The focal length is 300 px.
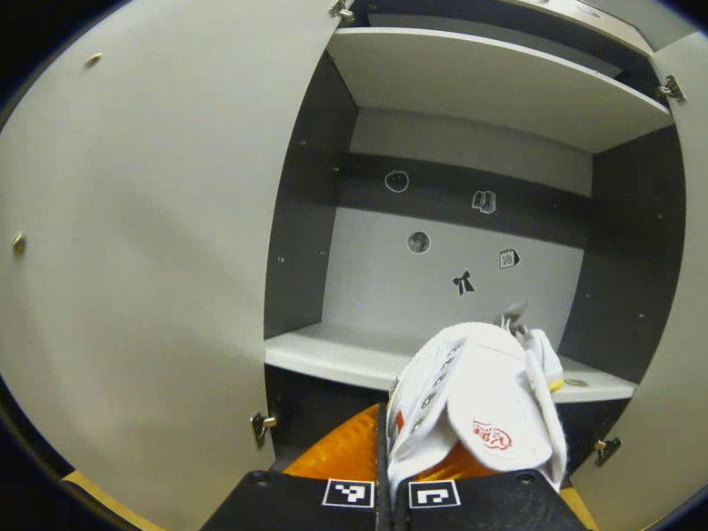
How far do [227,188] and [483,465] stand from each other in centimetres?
24.2

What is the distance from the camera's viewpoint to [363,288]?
549 millimetres

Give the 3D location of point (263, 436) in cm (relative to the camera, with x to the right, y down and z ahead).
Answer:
(-12.2, 23.2, 28.6)

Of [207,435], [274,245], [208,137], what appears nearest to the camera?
[208,137]

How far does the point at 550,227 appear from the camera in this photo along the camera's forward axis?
441 mm

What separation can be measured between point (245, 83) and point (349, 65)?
266mm

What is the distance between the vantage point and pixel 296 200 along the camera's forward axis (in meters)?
0.343

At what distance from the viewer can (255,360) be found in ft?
0.917

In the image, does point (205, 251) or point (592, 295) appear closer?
point (205, 251)

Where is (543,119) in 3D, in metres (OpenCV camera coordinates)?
(0.313, -0.299, 0.367)

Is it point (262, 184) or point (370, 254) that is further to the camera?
point (370, 254)

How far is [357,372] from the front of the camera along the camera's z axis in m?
0.267

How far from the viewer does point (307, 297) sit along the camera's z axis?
47.0 centimetres

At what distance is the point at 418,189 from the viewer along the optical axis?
0.498 metres

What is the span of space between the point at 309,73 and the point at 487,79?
25.7 centimetres

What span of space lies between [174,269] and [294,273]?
224 mm

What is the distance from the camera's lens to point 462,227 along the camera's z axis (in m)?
0.486
